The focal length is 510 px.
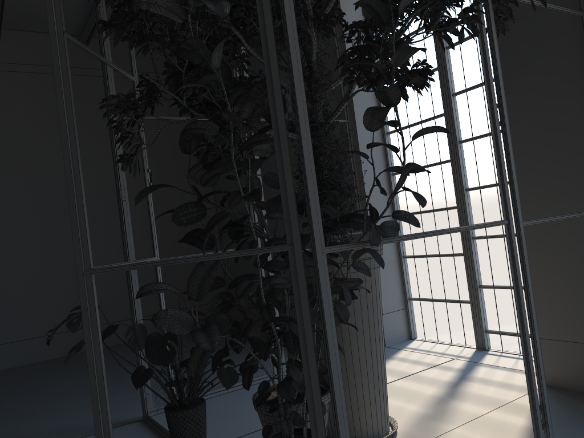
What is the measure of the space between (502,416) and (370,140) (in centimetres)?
291

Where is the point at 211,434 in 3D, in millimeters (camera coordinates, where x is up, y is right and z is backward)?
(-1378, -515, -3230)

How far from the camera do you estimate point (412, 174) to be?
4.92m

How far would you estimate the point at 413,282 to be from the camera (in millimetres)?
5042

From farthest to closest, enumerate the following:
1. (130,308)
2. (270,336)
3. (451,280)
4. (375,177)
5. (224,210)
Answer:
(451,280) > (130,308) > (224,210) > (270,336) > (375,177)

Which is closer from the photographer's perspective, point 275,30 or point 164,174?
point 275,30

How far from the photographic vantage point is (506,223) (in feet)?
7.66

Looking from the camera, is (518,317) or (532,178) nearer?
(518,317)

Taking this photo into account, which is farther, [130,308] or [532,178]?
[130,308]

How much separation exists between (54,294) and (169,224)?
1814 mm

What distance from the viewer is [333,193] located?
2.28 m

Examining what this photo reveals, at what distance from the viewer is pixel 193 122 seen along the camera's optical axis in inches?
72.9

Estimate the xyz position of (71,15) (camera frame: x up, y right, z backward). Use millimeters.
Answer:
(2593, -2812, -6451)

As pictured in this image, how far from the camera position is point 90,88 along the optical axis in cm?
709

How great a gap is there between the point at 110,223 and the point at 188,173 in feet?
16.5

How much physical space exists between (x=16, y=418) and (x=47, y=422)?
42 centimetres

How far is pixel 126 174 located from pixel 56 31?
5.58 m

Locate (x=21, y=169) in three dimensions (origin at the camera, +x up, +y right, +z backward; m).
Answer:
(0.64, -3.49, -6.53)

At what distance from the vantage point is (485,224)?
225 cm

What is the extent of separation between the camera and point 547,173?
320 cm

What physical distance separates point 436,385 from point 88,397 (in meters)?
3.00

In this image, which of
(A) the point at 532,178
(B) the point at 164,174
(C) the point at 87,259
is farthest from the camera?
(B) the point at 164,174

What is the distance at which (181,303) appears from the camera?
295 inches
